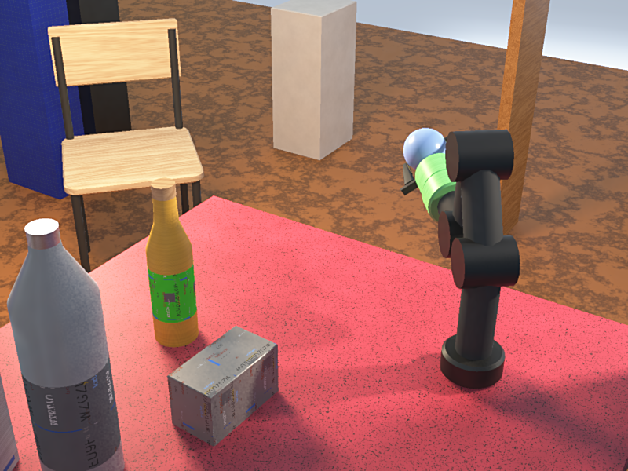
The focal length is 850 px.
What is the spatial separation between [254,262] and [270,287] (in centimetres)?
7.6

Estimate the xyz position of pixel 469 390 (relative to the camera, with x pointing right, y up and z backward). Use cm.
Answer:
(19.6, -19.5, -106.6)

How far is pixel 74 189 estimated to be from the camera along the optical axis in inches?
103.34

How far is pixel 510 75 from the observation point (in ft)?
9.405

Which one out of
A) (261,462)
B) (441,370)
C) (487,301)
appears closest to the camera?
(261,462)

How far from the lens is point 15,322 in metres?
0.804

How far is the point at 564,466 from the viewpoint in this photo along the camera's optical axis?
0.954 metres

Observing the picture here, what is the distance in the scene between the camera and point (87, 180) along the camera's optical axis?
2669mm

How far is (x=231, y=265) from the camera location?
1320 mm

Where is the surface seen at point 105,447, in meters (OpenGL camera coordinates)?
(-0.220, -0.224, -0.894)

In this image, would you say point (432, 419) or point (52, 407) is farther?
point (432, 419)

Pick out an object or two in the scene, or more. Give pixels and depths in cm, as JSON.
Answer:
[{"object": "bottle", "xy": [64, 357], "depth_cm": 81.5}, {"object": "box", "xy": [223, 385], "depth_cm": 95.9}, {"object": "ball", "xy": [422, 146], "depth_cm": 125.4}]

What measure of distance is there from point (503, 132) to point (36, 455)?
659 mm

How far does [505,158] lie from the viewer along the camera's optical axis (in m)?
0.993

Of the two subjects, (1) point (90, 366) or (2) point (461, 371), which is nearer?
(1) point (90, 366)

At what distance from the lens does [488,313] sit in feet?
3.377

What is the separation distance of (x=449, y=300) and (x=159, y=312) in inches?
16.58

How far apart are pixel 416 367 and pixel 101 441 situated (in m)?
0.420
